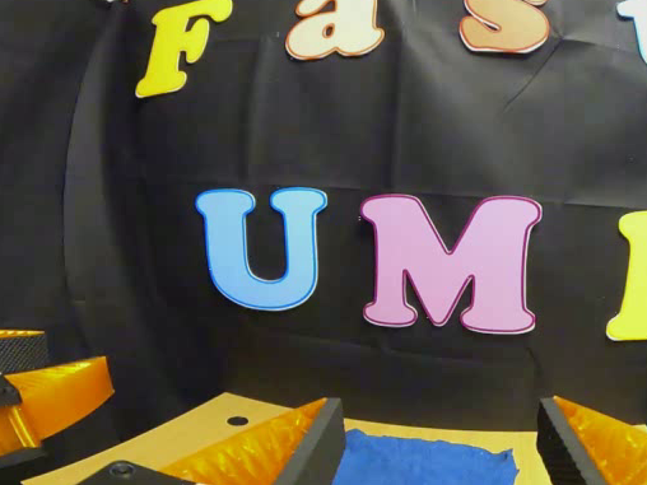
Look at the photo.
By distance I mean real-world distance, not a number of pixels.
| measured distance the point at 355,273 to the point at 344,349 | 22.4 centimetres. |
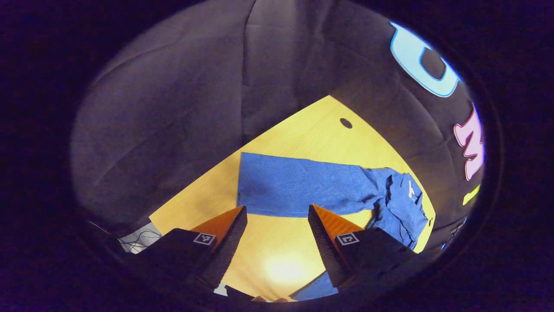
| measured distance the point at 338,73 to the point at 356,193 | 46.2 centimetres. |
